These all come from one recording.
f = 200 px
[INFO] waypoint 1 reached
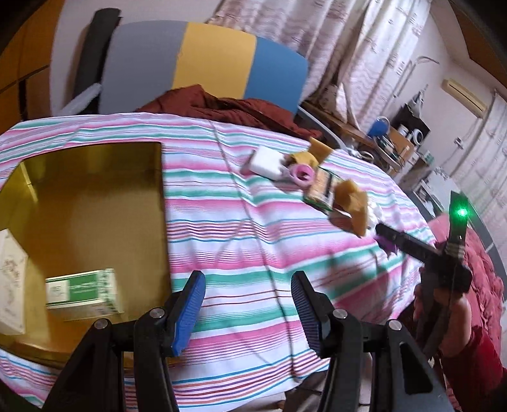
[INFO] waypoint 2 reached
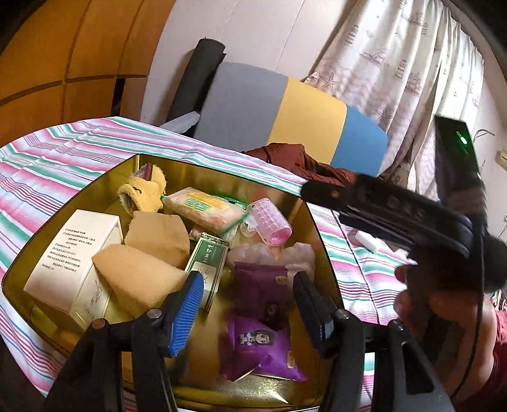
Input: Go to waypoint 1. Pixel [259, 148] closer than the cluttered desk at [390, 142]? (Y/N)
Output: Y
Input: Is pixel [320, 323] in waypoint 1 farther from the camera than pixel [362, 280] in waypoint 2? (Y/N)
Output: N
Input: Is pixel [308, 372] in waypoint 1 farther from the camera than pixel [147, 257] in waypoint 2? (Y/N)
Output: Y
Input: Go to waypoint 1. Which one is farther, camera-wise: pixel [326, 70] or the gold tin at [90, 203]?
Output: pixel [326, 70]
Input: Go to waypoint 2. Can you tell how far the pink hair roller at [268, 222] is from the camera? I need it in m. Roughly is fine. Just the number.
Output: 0.26
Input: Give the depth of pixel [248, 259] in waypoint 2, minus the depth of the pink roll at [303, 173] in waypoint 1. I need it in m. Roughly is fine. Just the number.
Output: -0.17
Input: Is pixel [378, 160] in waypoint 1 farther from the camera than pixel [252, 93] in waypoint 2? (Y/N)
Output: Y
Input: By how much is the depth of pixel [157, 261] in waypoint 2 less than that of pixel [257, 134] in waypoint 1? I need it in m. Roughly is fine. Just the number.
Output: 0.40
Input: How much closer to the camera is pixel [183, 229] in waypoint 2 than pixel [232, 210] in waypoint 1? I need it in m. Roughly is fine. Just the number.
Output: 0.08
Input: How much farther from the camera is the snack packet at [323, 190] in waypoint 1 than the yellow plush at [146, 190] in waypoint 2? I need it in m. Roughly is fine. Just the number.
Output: 0.15
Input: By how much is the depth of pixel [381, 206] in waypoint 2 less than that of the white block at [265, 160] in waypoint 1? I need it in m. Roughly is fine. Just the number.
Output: 0.28
